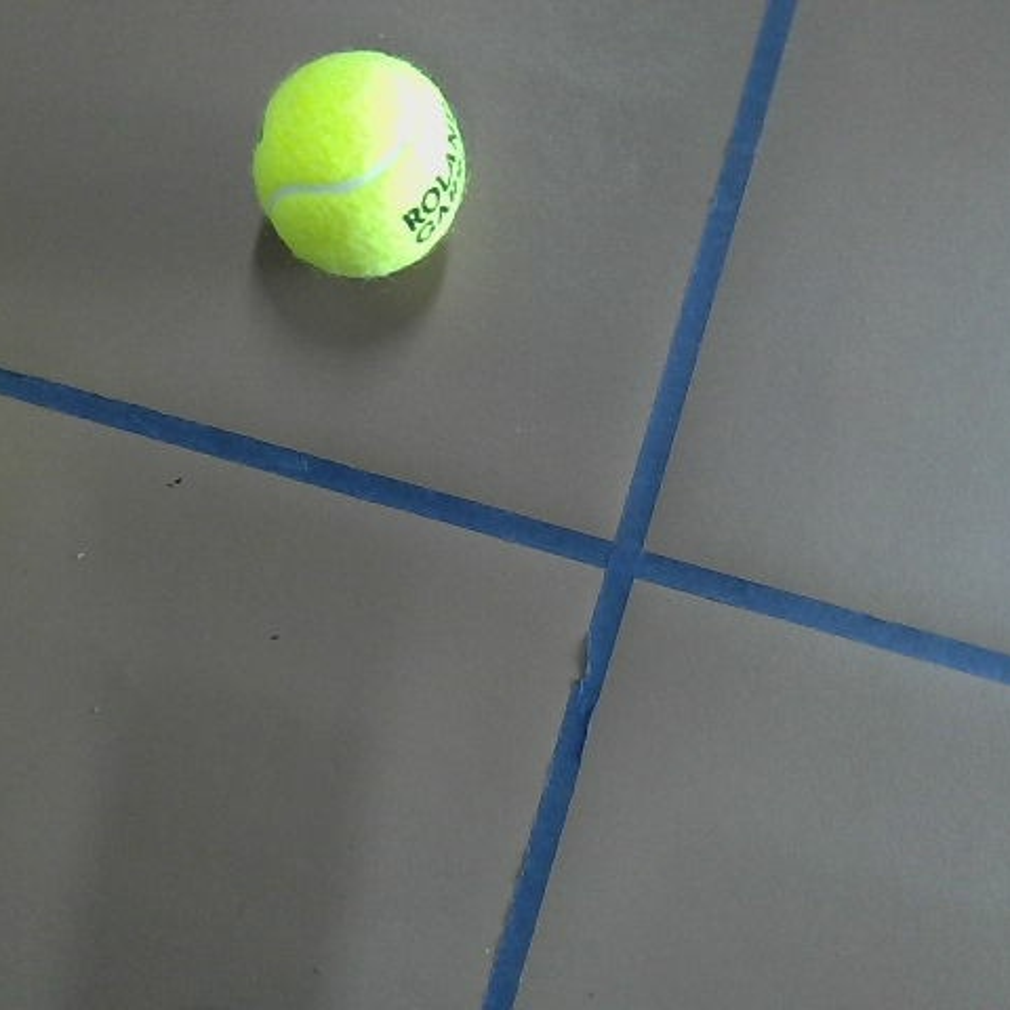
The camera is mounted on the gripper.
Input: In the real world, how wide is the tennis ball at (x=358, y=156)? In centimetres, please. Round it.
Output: It measures about 7 centimetres.
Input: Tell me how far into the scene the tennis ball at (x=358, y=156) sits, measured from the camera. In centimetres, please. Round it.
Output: 28 centimetres from the camera.
